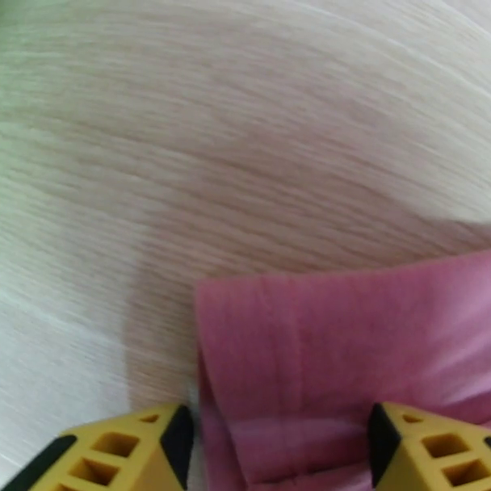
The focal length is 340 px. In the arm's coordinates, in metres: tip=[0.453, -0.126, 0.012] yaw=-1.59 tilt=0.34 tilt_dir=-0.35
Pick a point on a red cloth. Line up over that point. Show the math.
Red cloth: pixel (481, 338)
Where the gripper would land: (286, 418)
Gap right in the picture ≈ 0.061 m
Gap up in the picture ≈ 0.022 m
Picture right, in the arm's axes = (cos(yaw), sin(yaw)) = (cos(-1.59), sin(-1.59)) = (-0.019, -1.000)
Picture up, in the arm's axes = (-sin(yaw), cos(yaw)) = (1.000, -0.019)
Move = gap right * picture right + gap up * picture up = 0.061 * (-0.019, -1.000) + 0.022 * (1.000, -0.019) = (0.021, -0.061) m
New position = tip + move = (0.453, -0.126) + (0.021, -0.061) = (0.474, -0.187) m
Distance to move = sqrt(0.021^2 + (-0.061)^2) = 0.065 m
Lined up before the move (within 0.02 m)? 0.065 >= 0.02, so no
